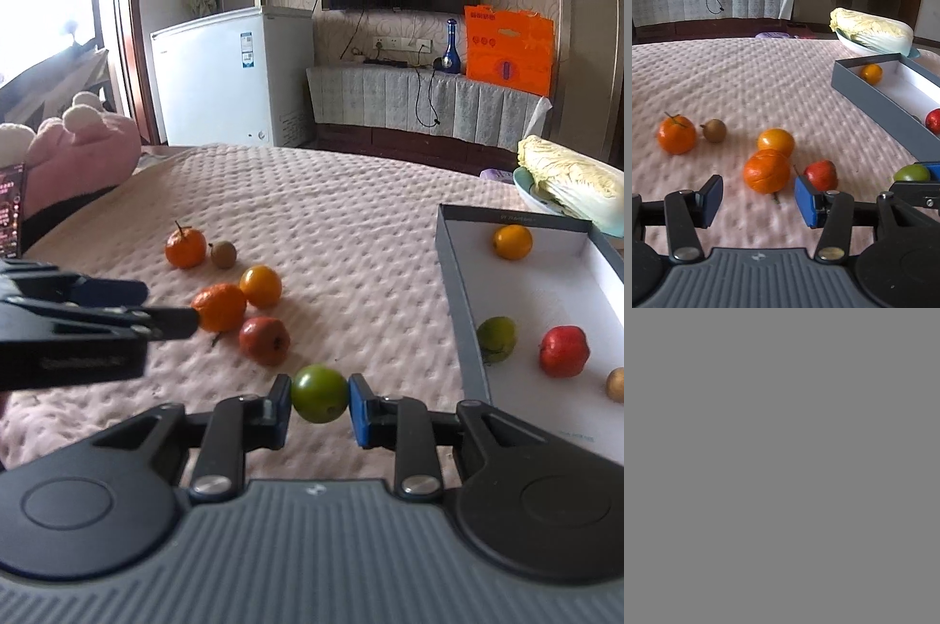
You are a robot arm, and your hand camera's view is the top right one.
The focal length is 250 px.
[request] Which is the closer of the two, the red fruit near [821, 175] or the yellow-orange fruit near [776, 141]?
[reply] the red fruit
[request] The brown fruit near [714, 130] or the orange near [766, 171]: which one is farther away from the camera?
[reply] the brown fruit
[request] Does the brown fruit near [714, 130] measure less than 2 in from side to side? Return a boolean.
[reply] true
